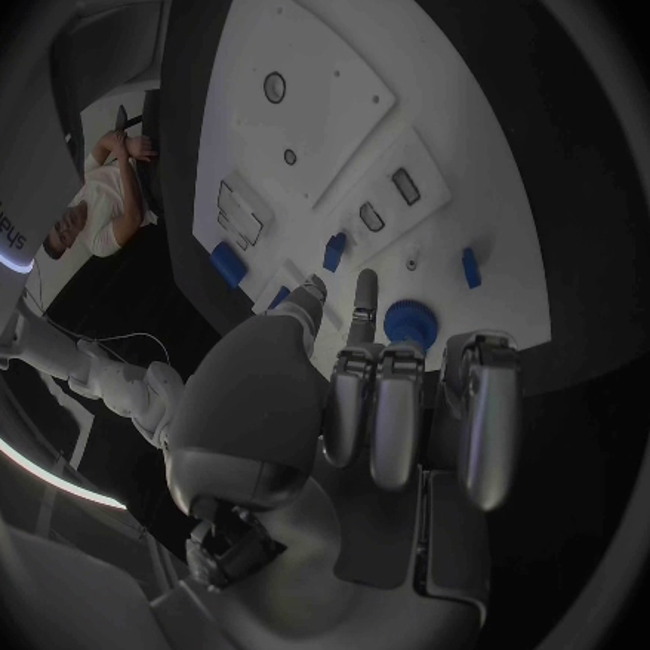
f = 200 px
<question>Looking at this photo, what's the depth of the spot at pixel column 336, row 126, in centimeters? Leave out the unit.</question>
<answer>12</answer>
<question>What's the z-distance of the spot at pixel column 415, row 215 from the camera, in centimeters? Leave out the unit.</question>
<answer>14</answer>
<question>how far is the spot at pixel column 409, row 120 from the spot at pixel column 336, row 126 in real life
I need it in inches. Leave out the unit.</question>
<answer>2</answer>
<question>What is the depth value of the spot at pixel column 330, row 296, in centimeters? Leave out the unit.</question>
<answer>25</answer>
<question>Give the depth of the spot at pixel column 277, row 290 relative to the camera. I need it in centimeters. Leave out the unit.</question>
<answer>27</answer>
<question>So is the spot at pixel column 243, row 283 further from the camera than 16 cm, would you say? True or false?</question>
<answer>true</answer>
